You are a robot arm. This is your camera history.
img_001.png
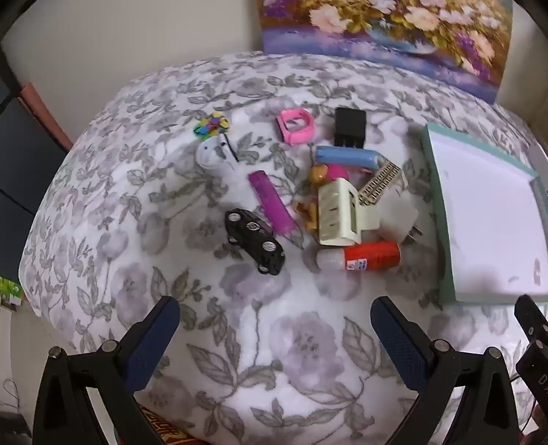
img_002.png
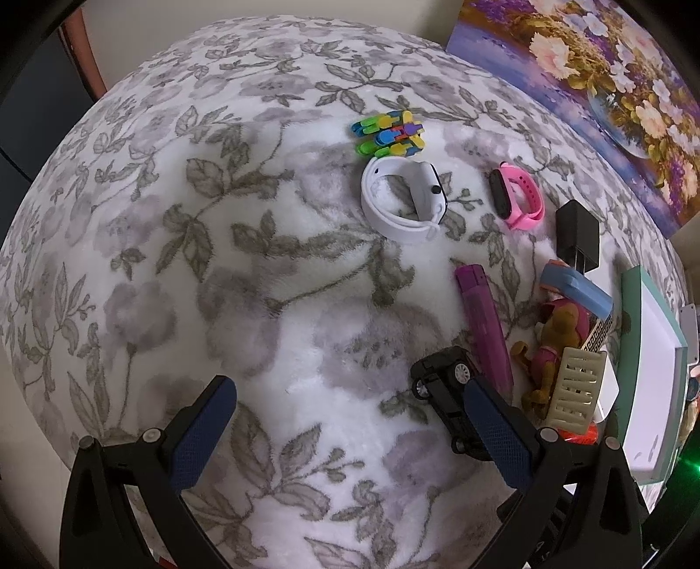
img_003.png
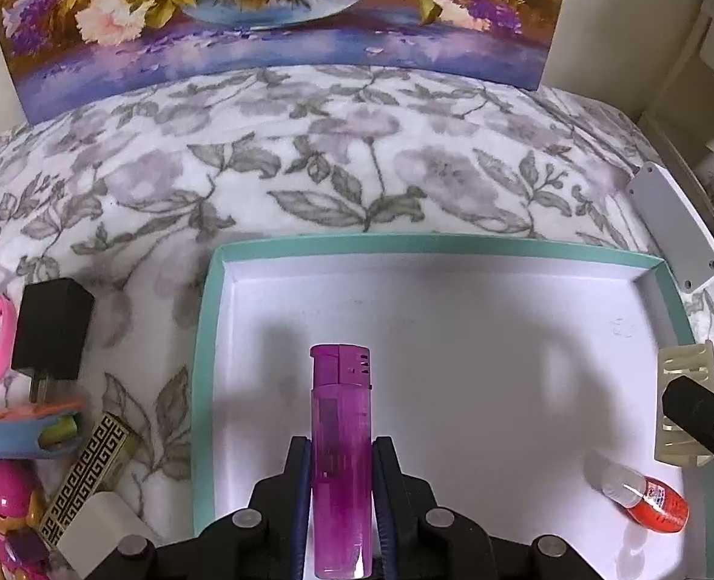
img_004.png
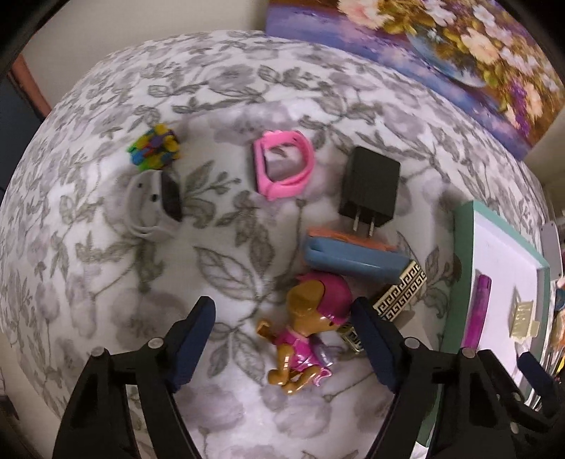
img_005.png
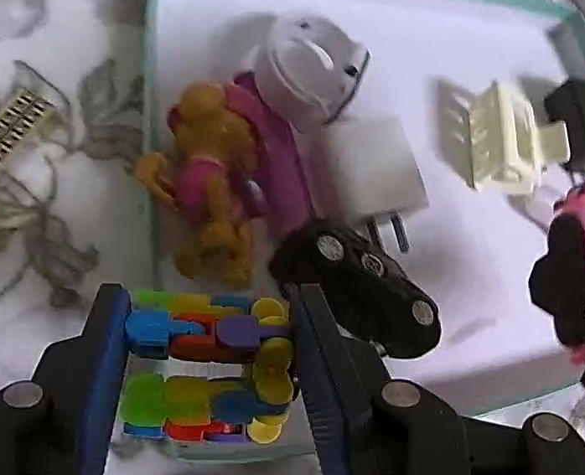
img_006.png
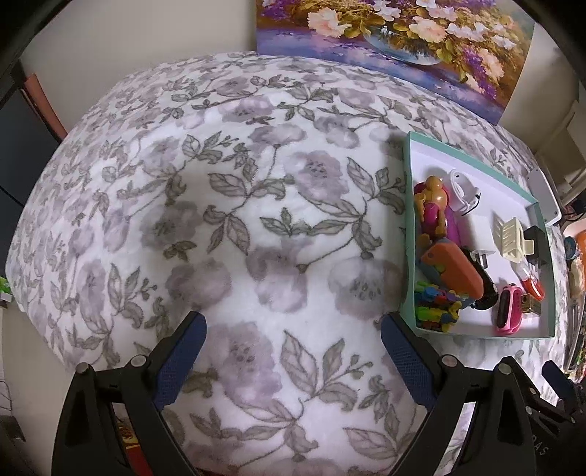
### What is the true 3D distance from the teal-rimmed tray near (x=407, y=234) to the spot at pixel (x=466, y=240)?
~73 mm

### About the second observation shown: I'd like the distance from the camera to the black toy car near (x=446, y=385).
~117 mm

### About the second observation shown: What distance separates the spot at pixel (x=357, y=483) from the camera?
~126 mm

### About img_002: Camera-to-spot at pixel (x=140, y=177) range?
~160 mm

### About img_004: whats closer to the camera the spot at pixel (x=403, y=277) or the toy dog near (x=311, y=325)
the toy dog near (x=311, y=325)

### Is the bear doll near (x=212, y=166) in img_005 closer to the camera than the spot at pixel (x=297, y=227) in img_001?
yes

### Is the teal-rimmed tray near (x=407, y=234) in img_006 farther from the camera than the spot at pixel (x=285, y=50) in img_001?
no

